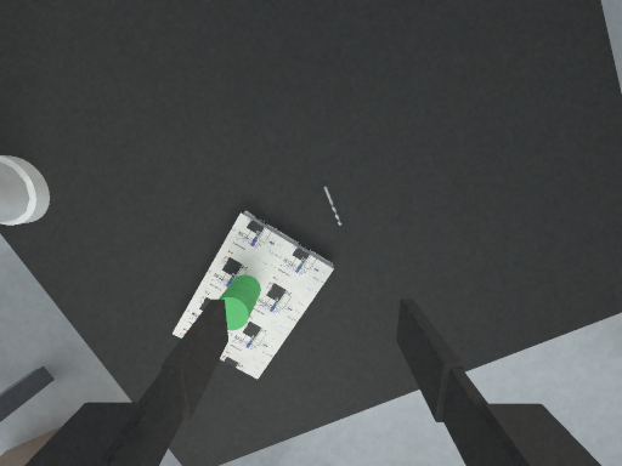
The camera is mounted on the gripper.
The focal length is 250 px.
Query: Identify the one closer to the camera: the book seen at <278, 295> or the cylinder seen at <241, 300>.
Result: The cylinder is in front.
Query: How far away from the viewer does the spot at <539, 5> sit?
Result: 11.2 in or so.
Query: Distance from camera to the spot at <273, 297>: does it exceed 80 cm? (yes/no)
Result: No
